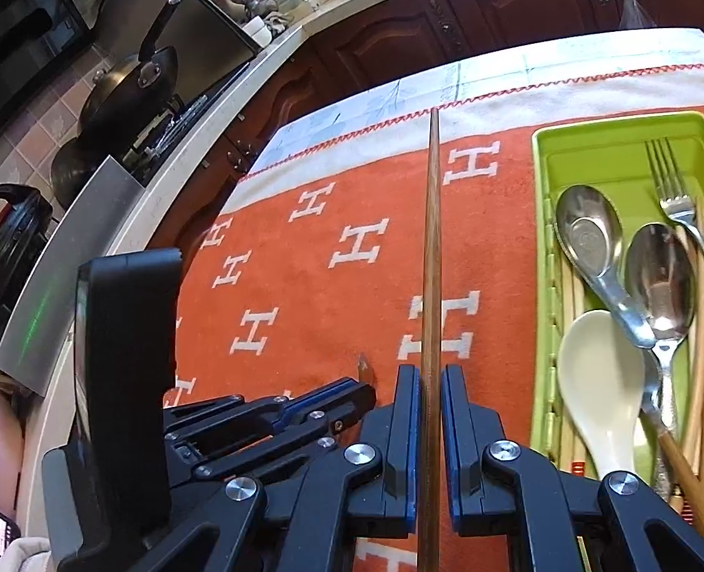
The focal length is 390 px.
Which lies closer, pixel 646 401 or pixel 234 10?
pixel 646 401

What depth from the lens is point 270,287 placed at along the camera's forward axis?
35.1 centimetres

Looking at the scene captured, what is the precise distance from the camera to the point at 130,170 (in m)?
0.656

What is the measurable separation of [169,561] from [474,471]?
66 millimetres

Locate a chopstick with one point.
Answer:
[430,256]

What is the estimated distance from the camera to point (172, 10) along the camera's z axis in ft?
1.514

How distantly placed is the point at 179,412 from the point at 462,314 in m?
0.170

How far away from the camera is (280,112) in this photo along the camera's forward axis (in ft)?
2.485

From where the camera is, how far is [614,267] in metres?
0.169

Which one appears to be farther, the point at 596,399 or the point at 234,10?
the point at 234,10

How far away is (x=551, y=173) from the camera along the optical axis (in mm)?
217

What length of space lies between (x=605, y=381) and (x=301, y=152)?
0.455 m

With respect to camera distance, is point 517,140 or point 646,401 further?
point 517,140

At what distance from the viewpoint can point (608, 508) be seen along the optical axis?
0.172 feet

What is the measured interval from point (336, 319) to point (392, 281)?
0.050 m

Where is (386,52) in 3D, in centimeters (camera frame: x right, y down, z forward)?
(6.0, -57.2, 81.0)

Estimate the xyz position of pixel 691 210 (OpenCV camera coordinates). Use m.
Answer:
(0.191, -0.045, 0.152)

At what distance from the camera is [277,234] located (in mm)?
400
